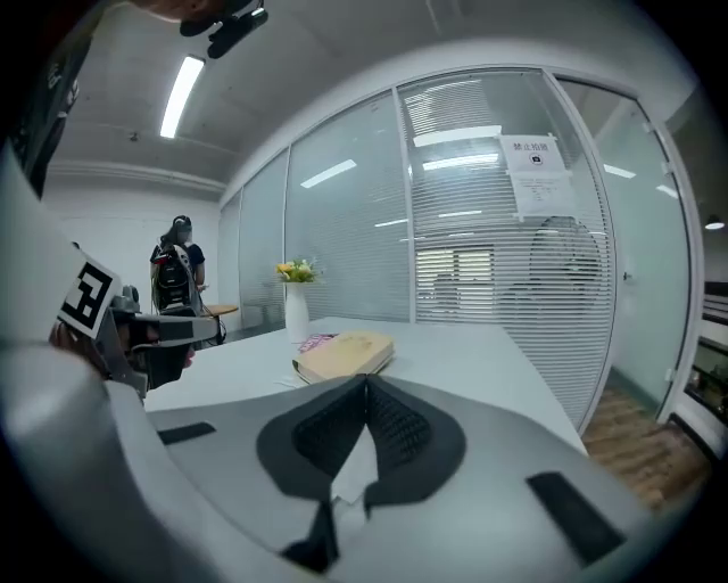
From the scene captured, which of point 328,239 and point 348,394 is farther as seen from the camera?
point 328,239

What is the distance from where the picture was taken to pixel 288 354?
20.22 inches

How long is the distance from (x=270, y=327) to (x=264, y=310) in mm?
200

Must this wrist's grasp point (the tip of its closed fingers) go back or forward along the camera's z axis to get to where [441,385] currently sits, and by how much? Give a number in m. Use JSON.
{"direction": "forward", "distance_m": 0.221}

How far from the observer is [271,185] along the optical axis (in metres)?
1.559

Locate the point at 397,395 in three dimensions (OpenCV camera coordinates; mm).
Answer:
(16, 54, 79)

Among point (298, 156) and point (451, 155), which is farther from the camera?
point (298, 156)

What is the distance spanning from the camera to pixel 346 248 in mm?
1087

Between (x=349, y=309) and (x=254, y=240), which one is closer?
(x=349, y=309)

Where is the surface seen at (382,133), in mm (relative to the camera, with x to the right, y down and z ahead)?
(106, -1046, 907)

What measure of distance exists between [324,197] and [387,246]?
2.143 feet

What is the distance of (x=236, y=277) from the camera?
2087mm

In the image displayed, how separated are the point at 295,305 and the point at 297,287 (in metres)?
0.071

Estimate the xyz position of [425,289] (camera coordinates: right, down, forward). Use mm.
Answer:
(306, -5, 861)

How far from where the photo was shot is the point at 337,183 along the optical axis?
110.7 cm

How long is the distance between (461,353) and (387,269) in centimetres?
60.2

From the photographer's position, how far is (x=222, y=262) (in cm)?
240.7

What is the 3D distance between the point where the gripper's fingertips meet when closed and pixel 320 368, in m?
0.267

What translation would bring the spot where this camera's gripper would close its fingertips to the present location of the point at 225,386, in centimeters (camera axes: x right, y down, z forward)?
(-32.3, 17.1, 19.7)

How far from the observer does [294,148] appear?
53.58 inches

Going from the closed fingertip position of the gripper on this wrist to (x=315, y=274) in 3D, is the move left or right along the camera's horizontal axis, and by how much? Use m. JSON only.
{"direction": "left", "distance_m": 0.197}

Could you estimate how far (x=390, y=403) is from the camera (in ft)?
0.260

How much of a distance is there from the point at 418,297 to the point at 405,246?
11.13 inches

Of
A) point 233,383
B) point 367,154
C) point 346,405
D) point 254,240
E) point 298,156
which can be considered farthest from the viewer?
point 254,240

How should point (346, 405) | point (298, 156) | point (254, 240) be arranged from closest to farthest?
point (346, 405)
point (298, 156)
point (254, 240)

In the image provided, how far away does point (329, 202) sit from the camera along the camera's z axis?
1146 millimetres

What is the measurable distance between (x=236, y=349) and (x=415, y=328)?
756 mm
